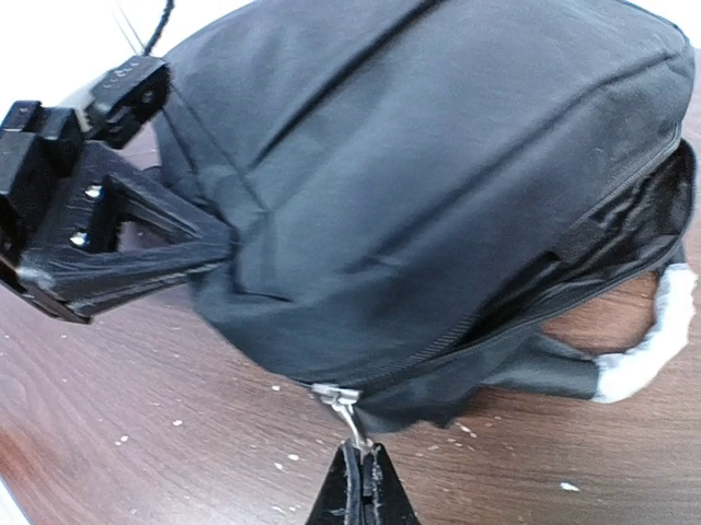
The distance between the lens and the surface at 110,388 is 225 millimeters.
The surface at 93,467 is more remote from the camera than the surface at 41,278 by 92 millimeters.
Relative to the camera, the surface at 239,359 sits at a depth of 216 millimeters.
